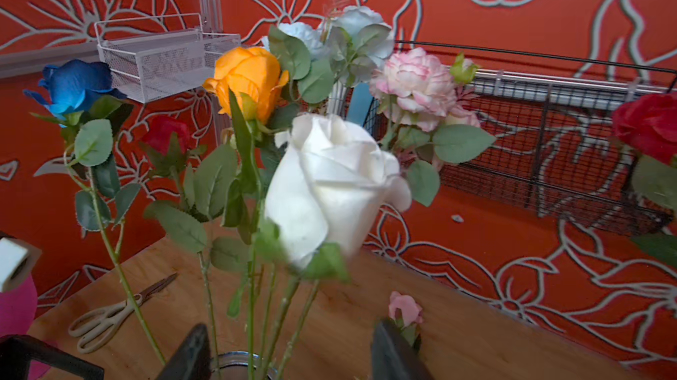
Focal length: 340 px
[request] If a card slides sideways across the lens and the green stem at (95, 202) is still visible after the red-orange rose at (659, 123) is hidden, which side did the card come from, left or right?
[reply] Right
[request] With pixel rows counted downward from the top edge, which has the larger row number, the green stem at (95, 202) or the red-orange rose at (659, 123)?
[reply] The green stem
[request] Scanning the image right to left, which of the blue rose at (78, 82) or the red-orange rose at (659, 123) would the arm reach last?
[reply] The blue rose
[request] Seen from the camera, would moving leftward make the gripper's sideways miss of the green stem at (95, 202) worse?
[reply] No
